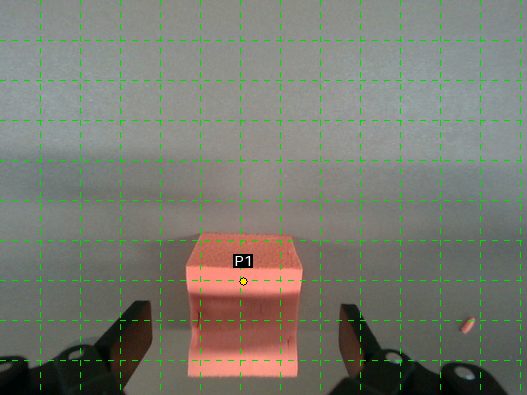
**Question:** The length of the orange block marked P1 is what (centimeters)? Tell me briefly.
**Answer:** Roughly 8.0 cm.

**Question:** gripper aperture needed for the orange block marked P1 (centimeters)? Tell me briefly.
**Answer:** About 5.4 cm.

